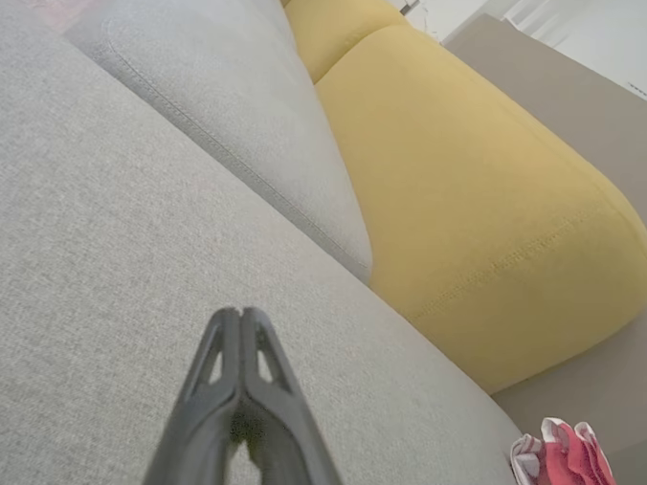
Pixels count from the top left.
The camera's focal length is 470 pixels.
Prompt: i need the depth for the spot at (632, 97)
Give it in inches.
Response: roughly 47.0in

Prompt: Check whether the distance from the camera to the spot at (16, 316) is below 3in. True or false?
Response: false

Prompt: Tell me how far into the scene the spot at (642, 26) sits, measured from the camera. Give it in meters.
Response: roughly 1.676m

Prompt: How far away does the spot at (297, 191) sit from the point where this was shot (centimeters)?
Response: roughly 67.8cm

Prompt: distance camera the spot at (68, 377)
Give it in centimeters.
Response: roughly 16.7cm

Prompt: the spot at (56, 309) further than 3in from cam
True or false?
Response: true

